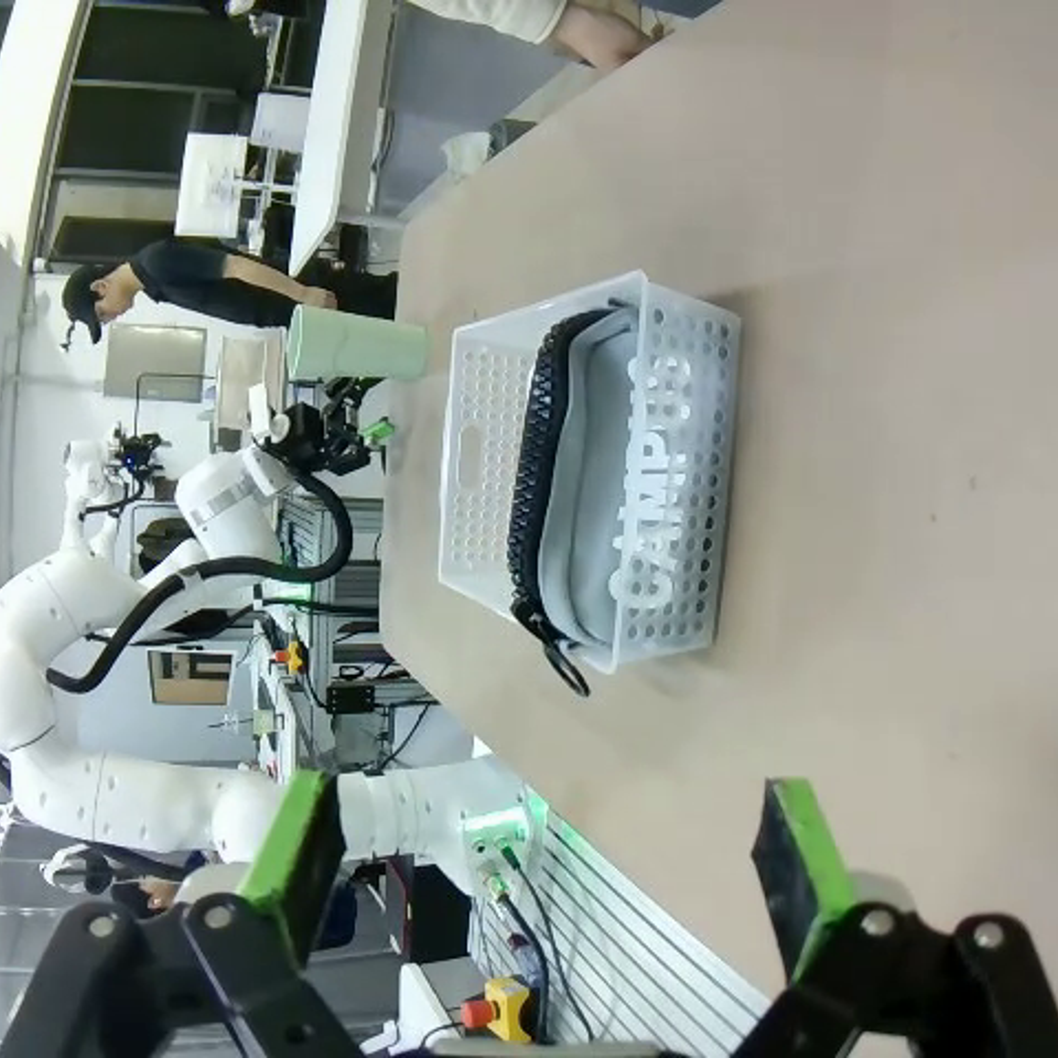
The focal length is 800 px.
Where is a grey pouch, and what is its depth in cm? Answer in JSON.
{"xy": [567, 501], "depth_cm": 44.8}
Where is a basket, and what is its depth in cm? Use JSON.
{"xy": [668, 527], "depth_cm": 42.3}
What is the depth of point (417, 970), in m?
1.15
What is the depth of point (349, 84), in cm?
165.0
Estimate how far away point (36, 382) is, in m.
5.02
